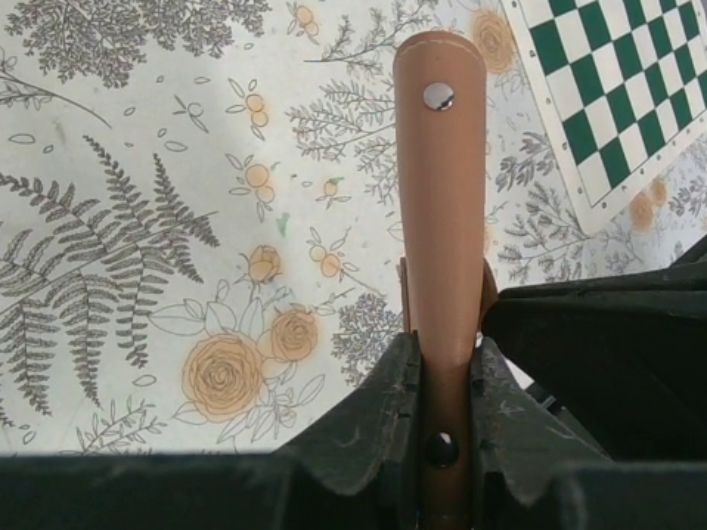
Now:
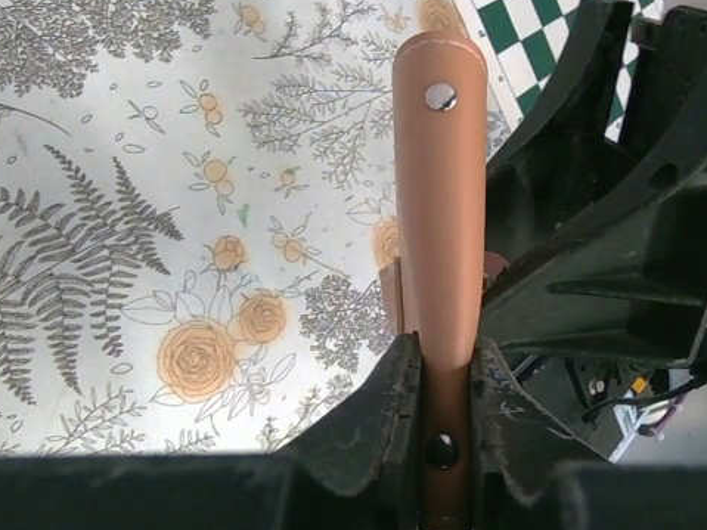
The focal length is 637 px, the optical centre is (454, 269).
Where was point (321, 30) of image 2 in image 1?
[374, 37]
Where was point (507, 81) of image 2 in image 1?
[553, 104]
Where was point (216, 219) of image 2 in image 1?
[254, 227]
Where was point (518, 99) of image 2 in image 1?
[564, 123]
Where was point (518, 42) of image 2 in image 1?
[567, 64]
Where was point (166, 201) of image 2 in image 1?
[204, 204]
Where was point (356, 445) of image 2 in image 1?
on the gripper
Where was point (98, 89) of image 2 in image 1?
[144, 81]
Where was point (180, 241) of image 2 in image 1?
[216, 248]
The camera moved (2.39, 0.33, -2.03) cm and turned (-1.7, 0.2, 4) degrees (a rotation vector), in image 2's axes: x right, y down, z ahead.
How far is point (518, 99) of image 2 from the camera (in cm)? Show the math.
Same point in image 1: (564, 123)
Lens distortion: small
Corrected for the turn = (564, 123) rotated by (1.7, -0.2, -4) degrees = (551, 96)
Parallax in x = 551 - 518 = 33 px
Pixels from centre = 551 - 454 = 97 px
Depth = (focal length × move right - pixels from centre × move ahead) / parallax = (637 × 2.39 - 97 × (-2.03)) / 33 = (1522.43 - (-196.91)) / 33 = 1719.34 / 33 = 52.1 cm
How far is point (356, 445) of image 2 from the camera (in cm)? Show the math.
Same point in image 1: it moves with the camera, so can't triangulate
Estimated depth ≈ 8.3 cm
